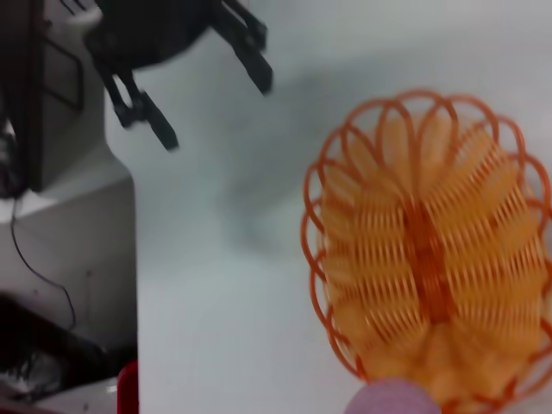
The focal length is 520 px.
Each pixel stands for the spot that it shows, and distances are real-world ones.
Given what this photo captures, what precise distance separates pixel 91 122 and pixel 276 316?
54.4cm

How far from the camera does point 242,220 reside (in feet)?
1.14

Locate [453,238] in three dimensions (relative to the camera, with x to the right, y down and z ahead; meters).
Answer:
(0.095, 0.017, 0.291)

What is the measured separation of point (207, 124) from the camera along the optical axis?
397mm

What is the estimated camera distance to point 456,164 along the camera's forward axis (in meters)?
0.30

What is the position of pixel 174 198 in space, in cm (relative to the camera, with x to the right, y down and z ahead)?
(-7.6, -0.7, 37.1)

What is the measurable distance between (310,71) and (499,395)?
0.842 feet

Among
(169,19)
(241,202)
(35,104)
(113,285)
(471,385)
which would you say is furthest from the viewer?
(113,285)

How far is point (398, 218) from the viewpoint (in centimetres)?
30.7

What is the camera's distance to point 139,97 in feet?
0.96

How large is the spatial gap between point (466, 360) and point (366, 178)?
0.12 meters

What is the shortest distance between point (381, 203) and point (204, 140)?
14.9 cm

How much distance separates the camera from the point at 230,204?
35.6 centimetres

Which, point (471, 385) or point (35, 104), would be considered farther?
point (35, 104)

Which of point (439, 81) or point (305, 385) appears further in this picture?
point (439, 81)

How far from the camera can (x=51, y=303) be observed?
84.9 cm

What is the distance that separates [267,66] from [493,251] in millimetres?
163

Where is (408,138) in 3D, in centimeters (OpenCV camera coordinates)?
(7.5, -4.2, 31.1)

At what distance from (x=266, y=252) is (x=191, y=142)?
0.376 feet

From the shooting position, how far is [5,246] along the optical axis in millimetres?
732

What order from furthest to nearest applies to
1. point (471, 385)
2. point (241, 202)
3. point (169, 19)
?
point (241, 202), point (169, 19), point (471, 385)

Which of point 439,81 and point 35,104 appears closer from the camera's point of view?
point 439,81

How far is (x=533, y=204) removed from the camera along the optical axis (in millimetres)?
262
